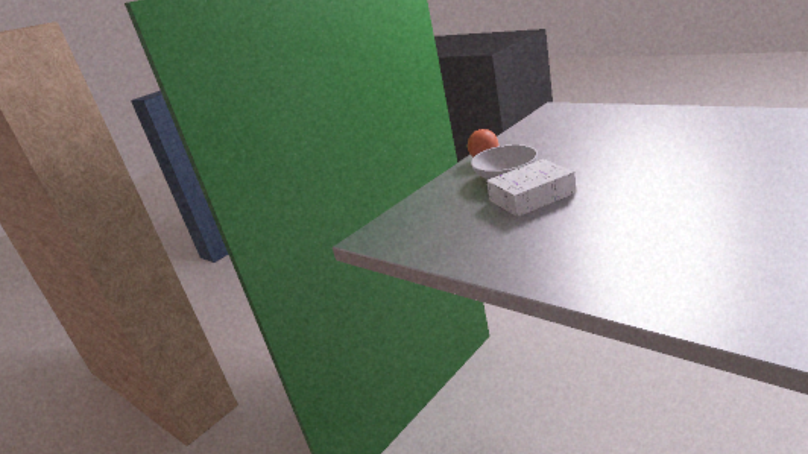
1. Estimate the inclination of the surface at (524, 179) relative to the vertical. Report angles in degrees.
90°.
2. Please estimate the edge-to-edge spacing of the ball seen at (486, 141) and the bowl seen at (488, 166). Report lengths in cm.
1.8 cm.
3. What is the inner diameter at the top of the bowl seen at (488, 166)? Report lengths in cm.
12.5 cm.
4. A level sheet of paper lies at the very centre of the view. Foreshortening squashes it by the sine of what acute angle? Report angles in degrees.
26°.
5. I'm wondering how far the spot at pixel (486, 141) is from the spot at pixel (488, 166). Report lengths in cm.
6.0 cm.
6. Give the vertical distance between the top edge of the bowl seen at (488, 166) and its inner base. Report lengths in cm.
3.8 cm.
